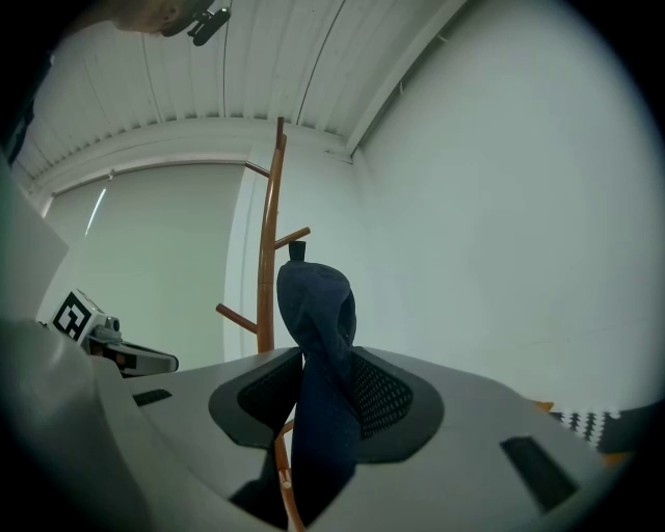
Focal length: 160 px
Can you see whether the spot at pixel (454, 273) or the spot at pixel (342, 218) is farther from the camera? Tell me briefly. Probably the spot at pixel (342, 218).
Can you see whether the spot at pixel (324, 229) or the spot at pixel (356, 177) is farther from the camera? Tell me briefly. Probably the spot at pixel (356, 177).
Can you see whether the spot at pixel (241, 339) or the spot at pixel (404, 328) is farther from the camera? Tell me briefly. Probably the spot at pixel (404, 328).
